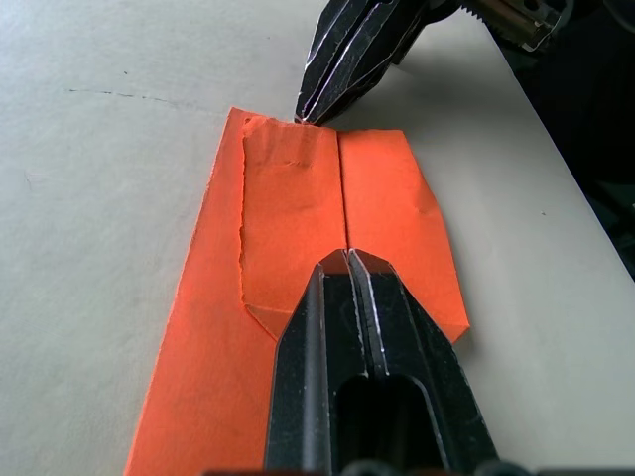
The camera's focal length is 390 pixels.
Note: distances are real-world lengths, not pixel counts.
Operator: How far does the point at (x=166, y=289) sit from the point at (x=576, y=224)?
Robot: The distance separating the point at (x=576, y=224) and the point at (x=166, y=289) is roughly 6.0 inches.
Operator: Quick one: depth of the point at (x=576, y=224)?
Robot: The range from the camera to the point at (x=576, y=224) is 6.0 inches.
Operator: What's the camera depth reading for the point at (x=225, y=367)?
Robot: The point at (x=225, y=367) appears at a camera distance of 3.4 inches.
